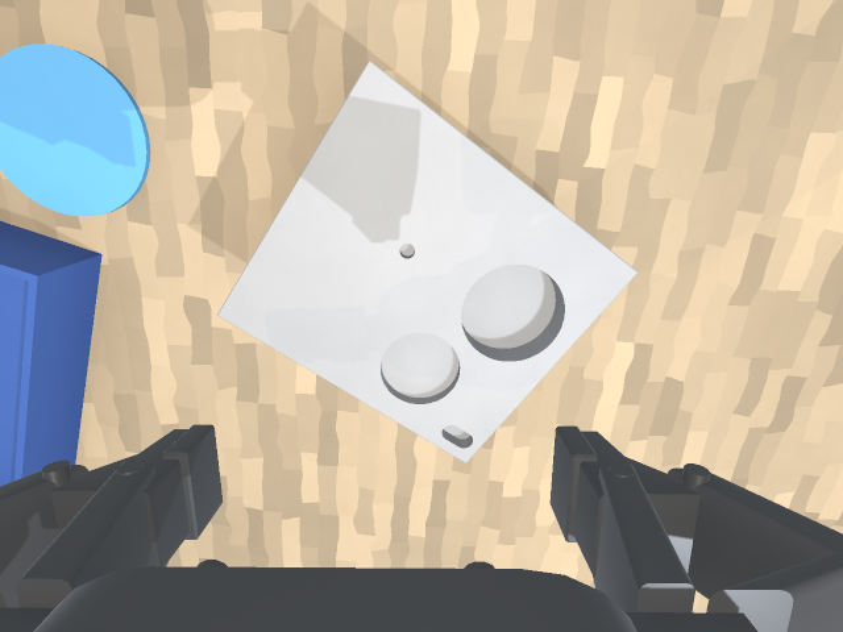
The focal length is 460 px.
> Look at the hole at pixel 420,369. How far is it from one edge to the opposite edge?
Approximately 4 cm.
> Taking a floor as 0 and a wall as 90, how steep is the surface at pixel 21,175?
Approximately 0 degrees.
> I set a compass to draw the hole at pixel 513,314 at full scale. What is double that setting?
Approximately 5 cm.
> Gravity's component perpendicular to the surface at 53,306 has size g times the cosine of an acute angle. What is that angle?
Approximately 90 degrees.
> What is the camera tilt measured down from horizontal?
Approximately 70 degrees.
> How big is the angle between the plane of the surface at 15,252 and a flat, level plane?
Approximately 90 degrees.
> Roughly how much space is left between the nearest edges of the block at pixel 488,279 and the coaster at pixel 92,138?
Approximately 8 cm.
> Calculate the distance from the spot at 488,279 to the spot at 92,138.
Approximately 23 cm.
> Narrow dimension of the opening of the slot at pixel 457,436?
Approximately 1 cm.
